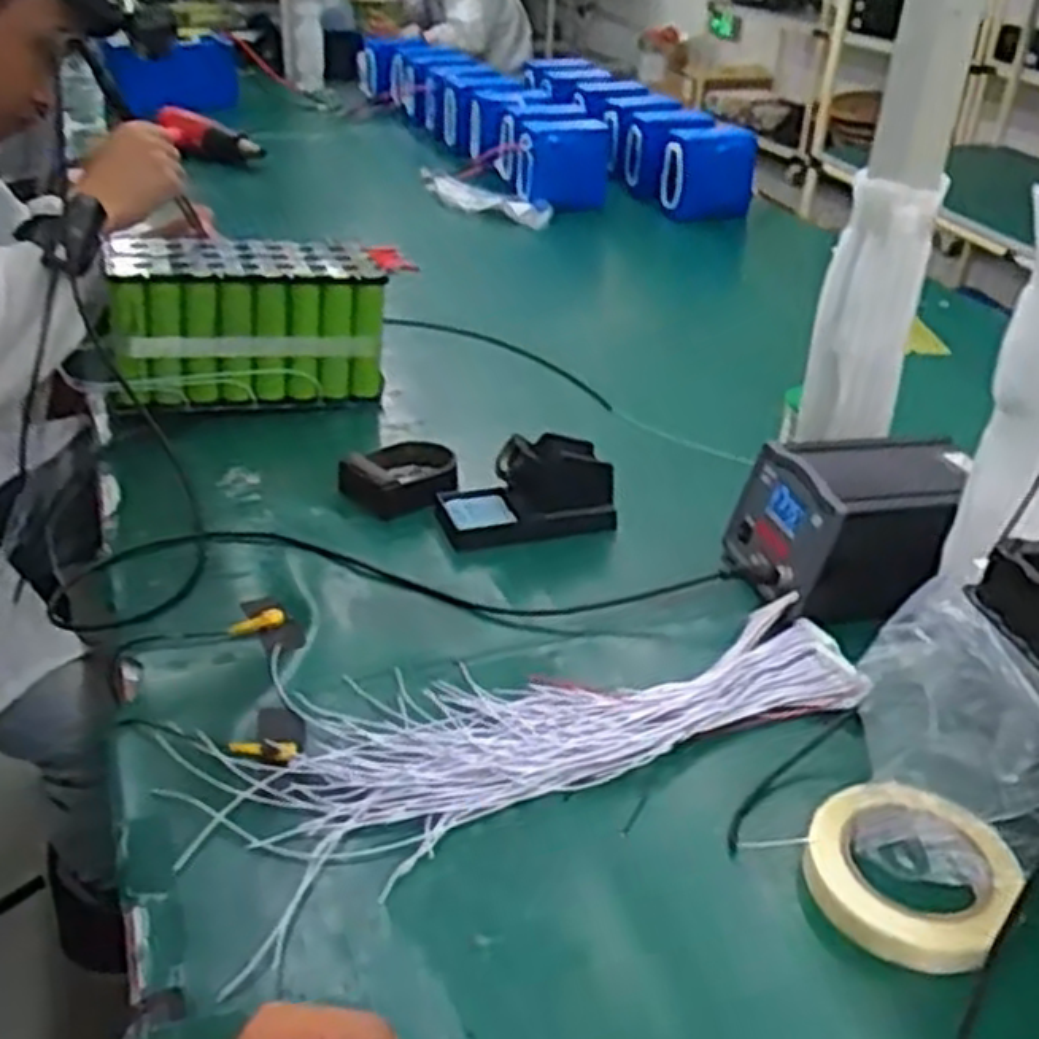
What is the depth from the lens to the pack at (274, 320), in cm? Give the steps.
Opposite edges: (108, 316), (383, 327)
Real size across the view: about 29.3 cm
Size in the image = sqrt((383 - 108)^2 + (327 - 316)^2) = 275 px
Focal length: about 1080 px
Distance = focal length * real size / size in the image = 1080 * 29.3 / 275 = 115.1 cm
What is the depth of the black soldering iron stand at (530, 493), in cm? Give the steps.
Opposite edges: (436, 502), (613, 477)
Real size across the view: about 15.6 cm
Size in the image = sqrt((613 - 436)^2 + (502 - 477)^2) = 179 px
Distance = focal length * real size / size in the image = 1080 * 15.6 / 179 = 94.1 cm
